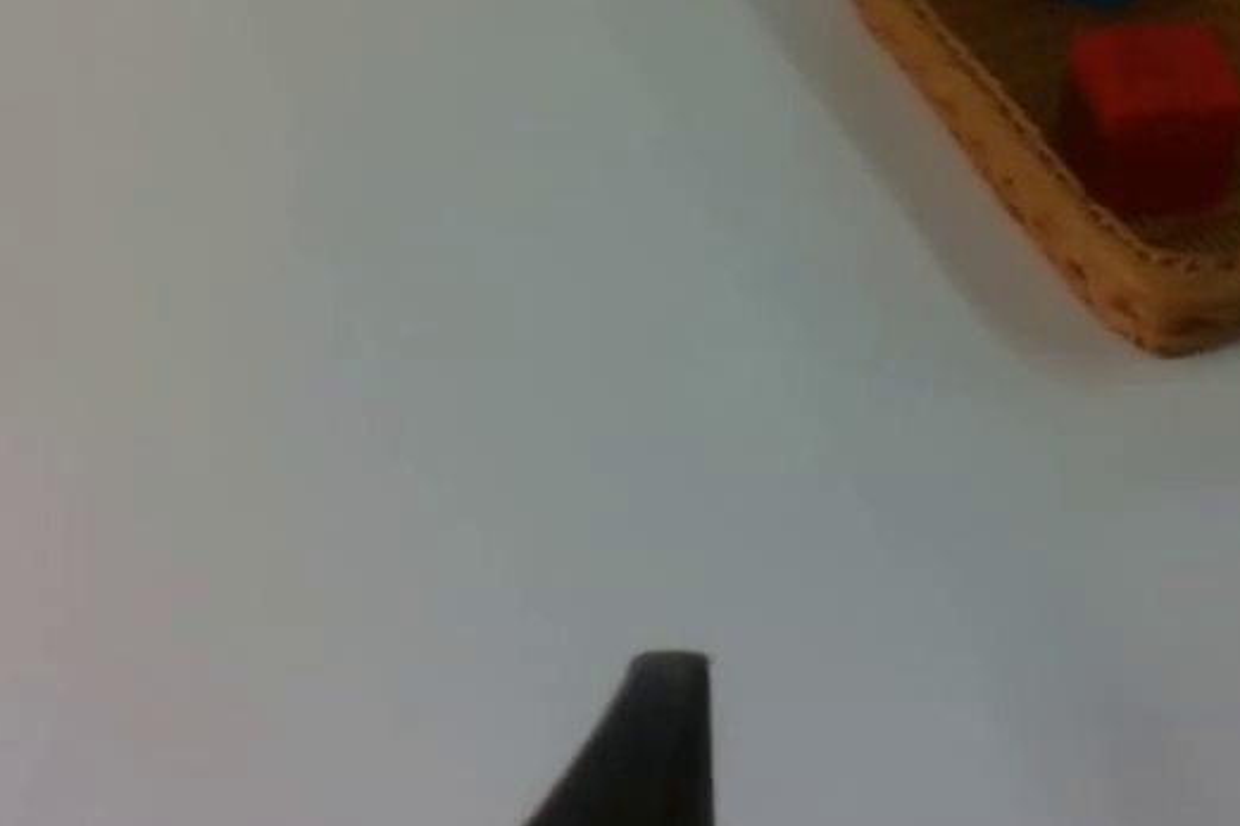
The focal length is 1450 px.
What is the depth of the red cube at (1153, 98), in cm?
51.6
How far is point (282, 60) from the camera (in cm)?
61.1
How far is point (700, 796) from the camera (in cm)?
9.8
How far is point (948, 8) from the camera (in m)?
0.623
